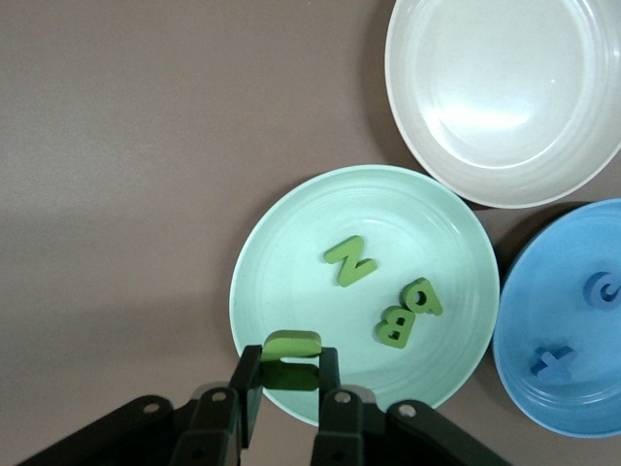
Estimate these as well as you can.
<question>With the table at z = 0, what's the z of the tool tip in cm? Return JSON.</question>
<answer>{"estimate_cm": 12.6}</answer>
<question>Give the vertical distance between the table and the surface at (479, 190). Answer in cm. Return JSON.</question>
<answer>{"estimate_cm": 1.5}</answer>
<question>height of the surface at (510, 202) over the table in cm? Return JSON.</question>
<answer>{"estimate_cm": 2.0}</answer>
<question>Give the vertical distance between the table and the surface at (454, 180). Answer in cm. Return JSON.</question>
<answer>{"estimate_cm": 1.6}</answer>
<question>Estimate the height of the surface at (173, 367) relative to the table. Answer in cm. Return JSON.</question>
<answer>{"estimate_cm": 0.0}</answer>
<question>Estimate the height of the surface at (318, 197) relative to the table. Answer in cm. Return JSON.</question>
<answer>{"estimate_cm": 1.6}</answer>
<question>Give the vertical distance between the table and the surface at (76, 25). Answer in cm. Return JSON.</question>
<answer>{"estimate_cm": 0.0}</answer>
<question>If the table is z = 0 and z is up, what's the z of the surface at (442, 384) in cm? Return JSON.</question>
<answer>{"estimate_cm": 2.2}</answer>
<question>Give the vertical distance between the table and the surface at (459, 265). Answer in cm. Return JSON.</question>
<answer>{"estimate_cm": 1.6}</answer>
